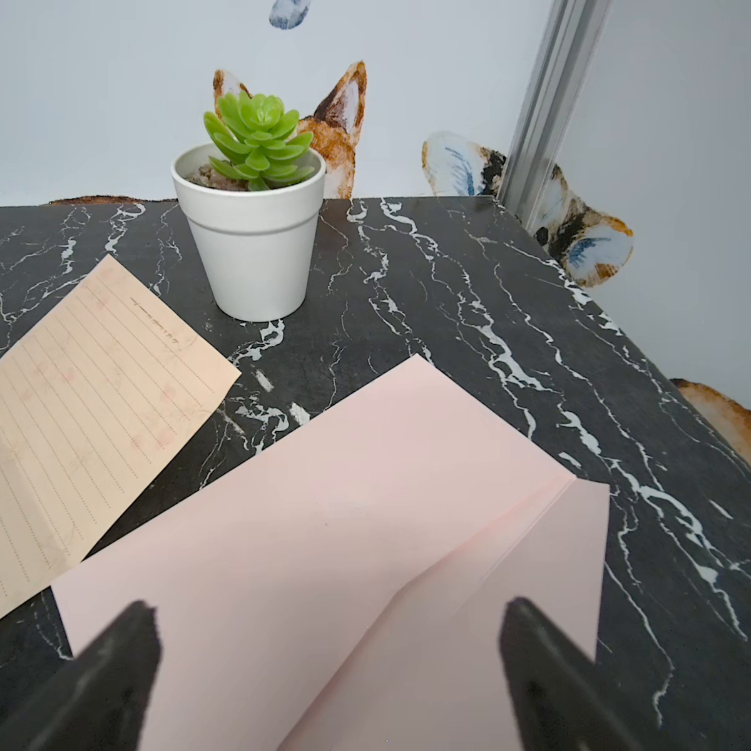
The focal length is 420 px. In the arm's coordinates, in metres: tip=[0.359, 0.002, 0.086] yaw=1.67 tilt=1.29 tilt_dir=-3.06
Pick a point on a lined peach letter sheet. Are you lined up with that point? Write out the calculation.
Lined peach letter sheet: pixel (17, 462)
Spot straight below the gripper: (326, 704)
Gap right in the image ≈ -0.154 m
Gap up in the image ≈ 0.090 m
Image right, in the arm's axes = (cos(yaw), sin(yaw)) = (cos(1.67), sin(1.67)) = (-0.099, 0.995)
Image up, in the arm's axes = (-sin(yaw), cos(yaw)) = (-0.995, -0.099)
Move = gap right × image right + gap up × image up = -0.154 × (-0.099, 0.995) + 0.090 × (-0.995, -0.099) = (-0.074, -0.162) m
Target = tip + move = (0.359, 0.002) + (-0.074, -0.162) = (0.285, -0.160) m
Distance to move = √((-0.074)² + (-0.162)²) = 0.178 m
Lined up (within 0.02 m)? 0.178 ≥ 0.02, so no
